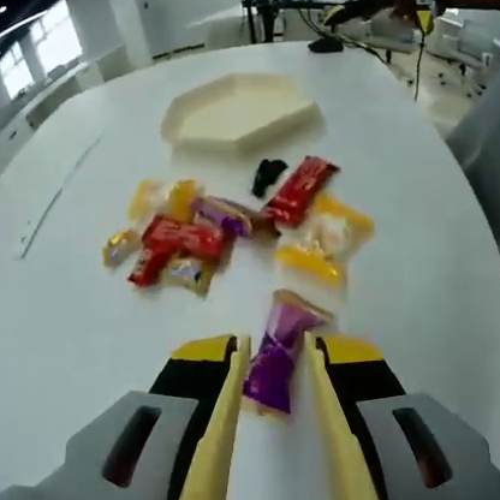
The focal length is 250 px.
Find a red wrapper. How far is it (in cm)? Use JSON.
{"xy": [287, 207], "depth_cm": 21.1}
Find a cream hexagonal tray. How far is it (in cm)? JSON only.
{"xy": [237, 113], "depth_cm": 33.3}
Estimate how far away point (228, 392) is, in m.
0.066
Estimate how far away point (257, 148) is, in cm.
28.0
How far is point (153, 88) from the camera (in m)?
0.495
